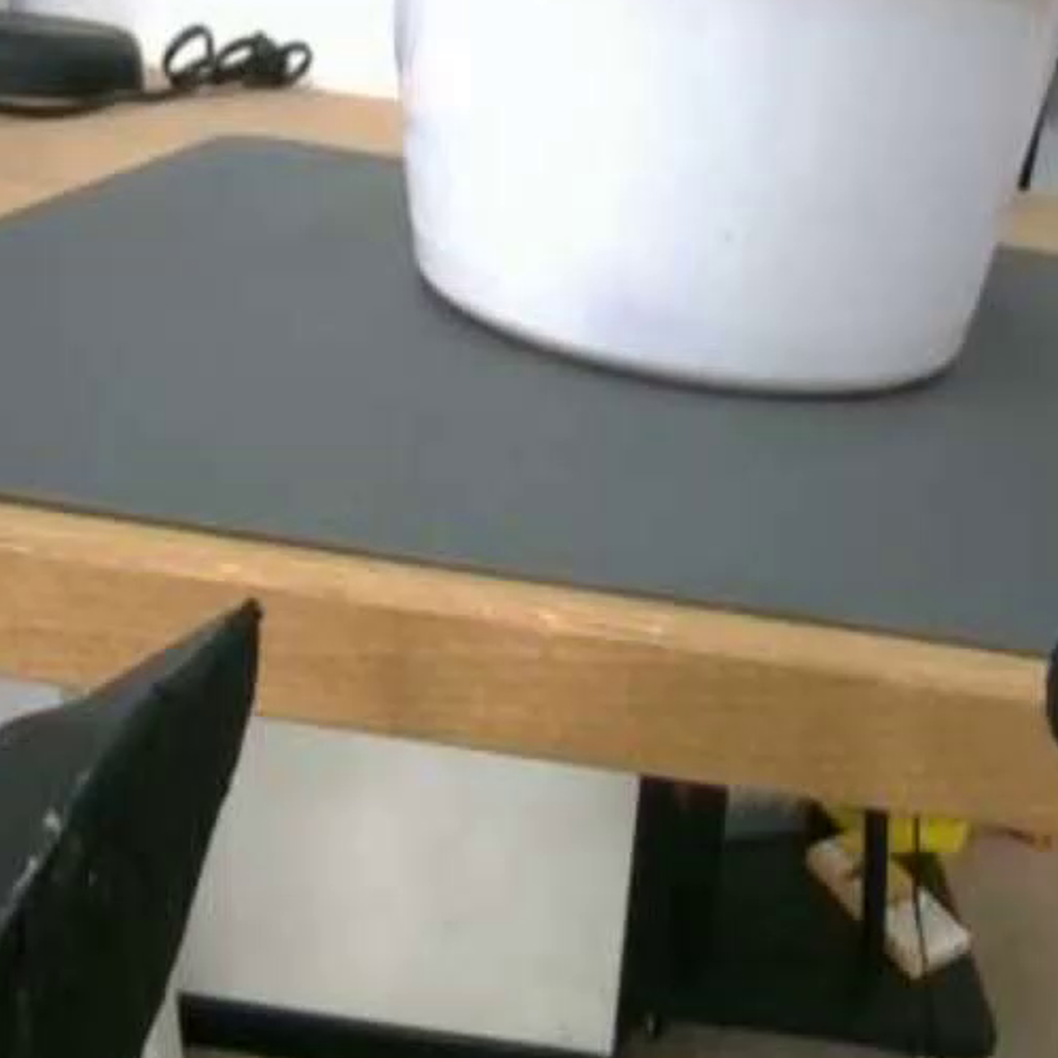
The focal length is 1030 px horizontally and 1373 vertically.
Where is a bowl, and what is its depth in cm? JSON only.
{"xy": [724, 134], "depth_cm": 26.1}
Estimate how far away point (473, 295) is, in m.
0.309
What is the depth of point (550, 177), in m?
0.278
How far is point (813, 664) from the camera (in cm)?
19.8
